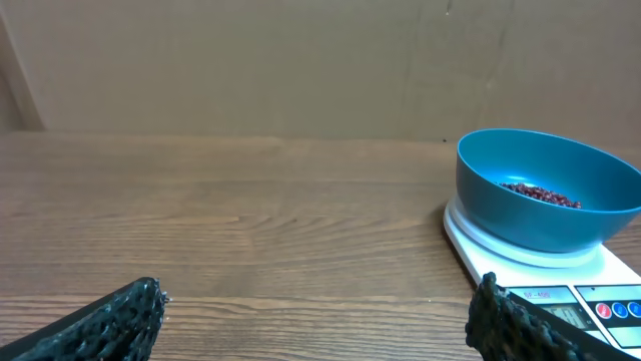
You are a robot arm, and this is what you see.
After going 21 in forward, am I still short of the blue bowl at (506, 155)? no
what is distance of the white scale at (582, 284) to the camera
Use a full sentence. From the lens, the white scale at (582, 284) is about 11.6 in away.
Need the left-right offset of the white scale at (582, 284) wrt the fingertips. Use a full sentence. The lateral move that lines the hand up with the white scale at (582, 284) is 9.4 in to the right.
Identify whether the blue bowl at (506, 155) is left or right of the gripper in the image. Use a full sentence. From the hand's current position, the blue bowl at (506, 155) is to the right.
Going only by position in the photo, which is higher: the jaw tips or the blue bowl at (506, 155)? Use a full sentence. In the photo, the blue bowl at (506, 155) appears higher than the jaw tips.
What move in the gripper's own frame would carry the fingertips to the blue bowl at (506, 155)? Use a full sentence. Go 9.0 in to the right, 3.0 in down and 12.0 in forward.
